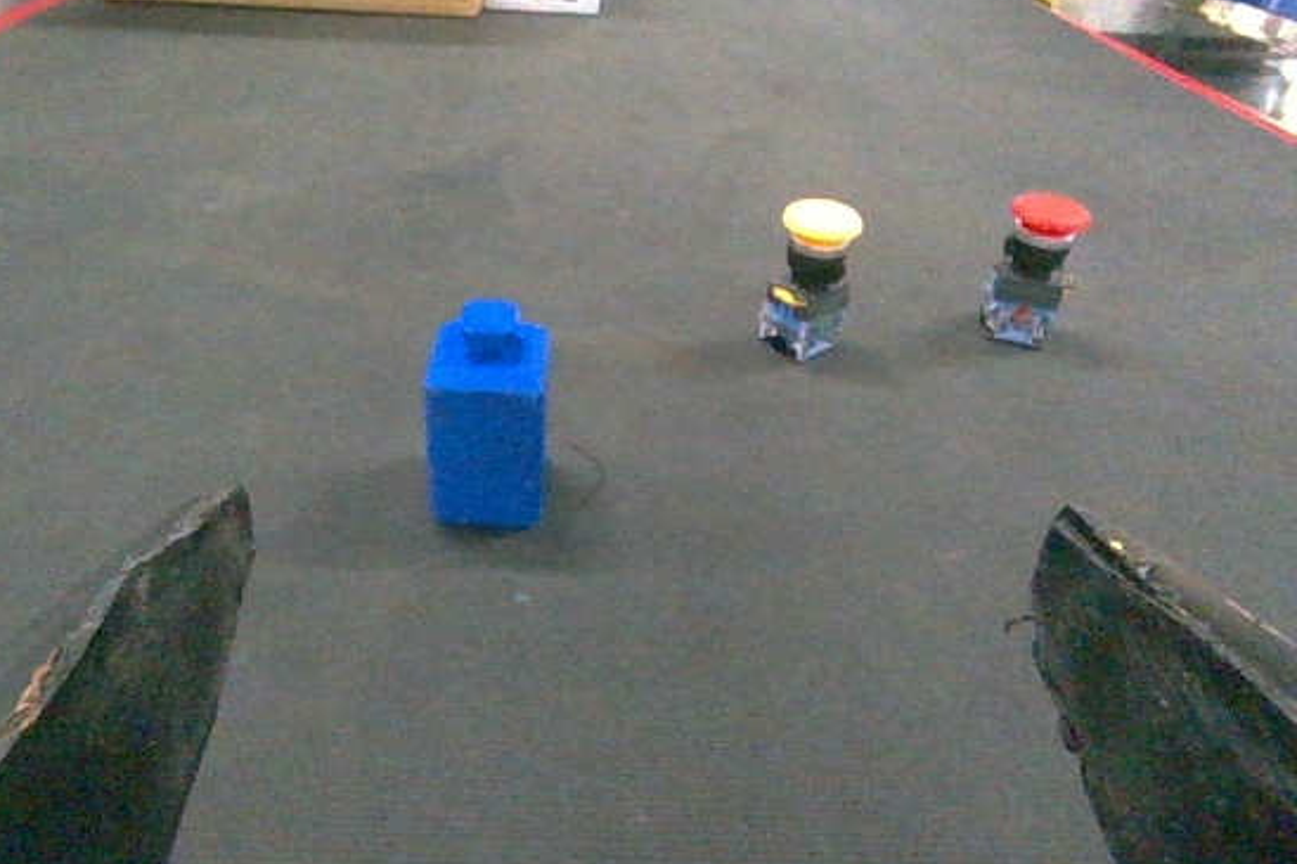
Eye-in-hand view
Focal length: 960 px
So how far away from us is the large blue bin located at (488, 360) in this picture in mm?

approx. 375 mm

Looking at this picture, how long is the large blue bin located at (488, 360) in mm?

approx. 96 mm

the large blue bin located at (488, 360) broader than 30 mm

yes

